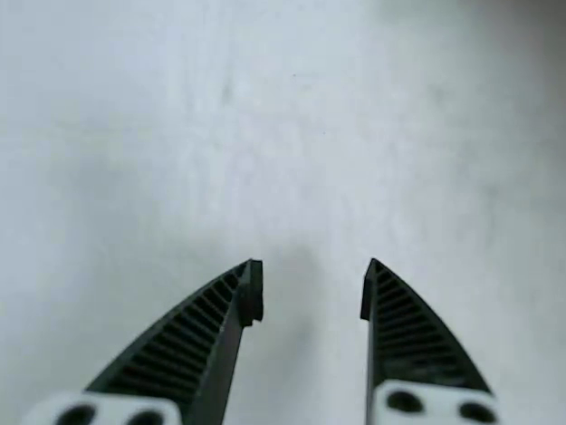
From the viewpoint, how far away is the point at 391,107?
172 millimetres

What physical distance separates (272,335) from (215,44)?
0.136m

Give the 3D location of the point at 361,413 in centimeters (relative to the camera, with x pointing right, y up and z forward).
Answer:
(2.7, -7.0, 14.3)

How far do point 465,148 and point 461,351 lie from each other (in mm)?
100

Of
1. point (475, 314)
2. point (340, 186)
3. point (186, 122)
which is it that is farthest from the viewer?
point (186, 122)

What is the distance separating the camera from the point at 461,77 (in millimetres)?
171

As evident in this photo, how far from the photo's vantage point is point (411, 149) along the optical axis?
0.166 m

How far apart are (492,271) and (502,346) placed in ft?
0.085

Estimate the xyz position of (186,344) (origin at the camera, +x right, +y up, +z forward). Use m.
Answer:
(-0.022, -0.030, 0.094)

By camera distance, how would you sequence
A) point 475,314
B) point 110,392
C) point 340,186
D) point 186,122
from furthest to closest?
point 186,122, point 340,186, point 475,314, point 110,392

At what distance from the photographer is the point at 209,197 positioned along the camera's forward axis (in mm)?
175

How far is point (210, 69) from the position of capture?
0.193 m

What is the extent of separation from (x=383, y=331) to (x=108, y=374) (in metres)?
0.060

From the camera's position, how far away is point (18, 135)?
201 mm

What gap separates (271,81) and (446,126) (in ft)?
0.257

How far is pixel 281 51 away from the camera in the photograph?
18.9 cm

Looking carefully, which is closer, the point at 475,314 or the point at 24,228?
the point at 475,314

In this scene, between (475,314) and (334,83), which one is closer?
(475,314)

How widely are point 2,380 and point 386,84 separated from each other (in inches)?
7.98

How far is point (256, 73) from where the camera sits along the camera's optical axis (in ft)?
0.617

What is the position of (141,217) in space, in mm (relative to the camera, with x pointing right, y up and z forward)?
(-61, -2, 178)

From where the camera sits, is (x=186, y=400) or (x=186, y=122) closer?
(x=186, y=400)

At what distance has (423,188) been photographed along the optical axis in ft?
0.527
